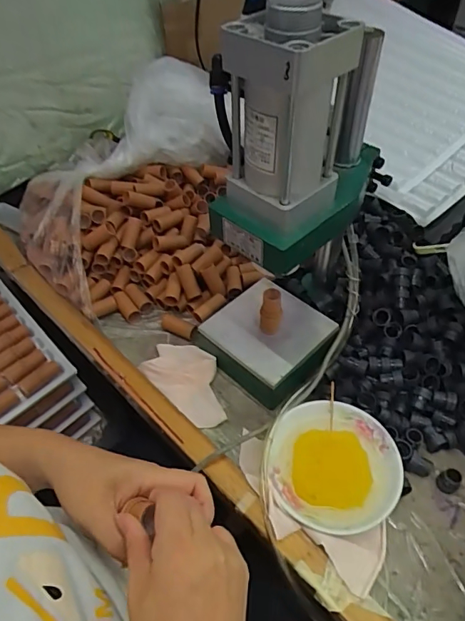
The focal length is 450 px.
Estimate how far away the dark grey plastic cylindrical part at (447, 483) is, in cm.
45.6
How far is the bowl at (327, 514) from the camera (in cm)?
46.4
